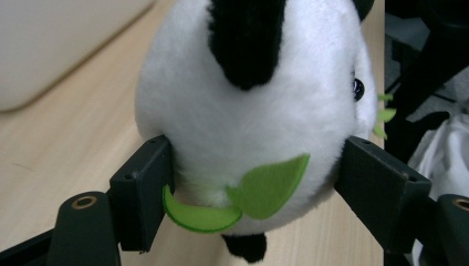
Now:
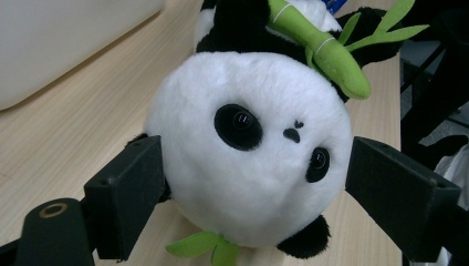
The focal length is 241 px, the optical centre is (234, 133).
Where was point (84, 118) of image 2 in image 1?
[93, 111]
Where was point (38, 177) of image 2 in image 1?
[57, 169]
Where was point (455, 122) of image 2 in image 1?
[441, 98]
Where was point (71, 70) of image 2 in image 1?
[74, 66]
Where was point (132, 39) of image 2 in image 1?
[130, 32]
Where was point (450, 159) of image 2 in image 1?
[434, 132]
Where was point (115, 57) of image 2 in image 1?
[115, 50]
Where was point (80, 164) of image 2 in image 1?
[94, 155]
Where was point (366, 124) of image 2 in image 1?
hidden
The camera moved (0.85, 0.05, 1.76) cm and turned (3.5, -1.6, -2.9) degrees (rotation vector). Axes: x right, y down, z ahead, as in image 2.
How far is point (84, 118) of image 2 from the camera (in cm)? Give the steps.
Match in image 1: (93, 111)
Lens distortion: small
Without the rotation = (93, 111) rotated by (-3.5, 1.6, 2.9) degrees = (103, 119)
Disparity in x = 103 - 84 = 19 px
Pixels from centre = 103 - 234 = -131 px
Depth = (focal length · move right - pixels from centre · move ahead) / disparity = (241 · 0.85 - (-131) · 1.76) / 19 = (204.85 - (-230.56)) / 19 = 435.41 / 19 = 22.9 cm
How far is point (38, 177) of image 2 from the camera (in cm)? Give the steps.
Match in image 1: (57, 169)
Lens distortion: small
Without the rotation = (57, 169) rotated by (-3.5, 1.6, 2.9) degrees = (64, 175)
Disparity in x = 64 - 38 = 26 px
Pixels from centre = 64 - 234 = -170 px
Depth = (focal length · move right - pixels from centre · move ahead) / disparity = (241 · 0.85 - (-170) · 1.76) / 26 = (204.85 - (-299.2)) / 26 = 504.05 / 26 = 19.4 cm
